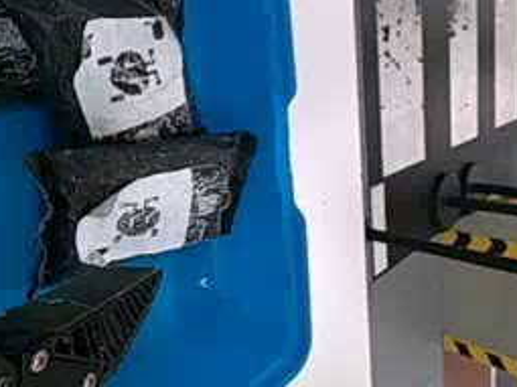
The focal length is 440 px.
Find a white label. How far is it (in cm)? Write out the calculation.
Pixel: (130, 82)
Edge pixels: (76, 84), (182, 57)
Size in pixels = √((182 - 76)² + (84 - 57)²) = 109 px
Real size ≈ 5.6 cm
Depth = focal length × real size / size in pixels = 440 × 5.6 / 109 = 22.6 cm
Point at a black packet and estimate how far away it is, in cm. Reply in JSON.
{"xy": [84, 175], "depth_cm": 22.3}
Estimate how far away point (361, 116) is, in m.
1.810
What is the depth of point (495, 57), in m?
2.977
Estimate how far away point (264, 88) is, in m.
0.296
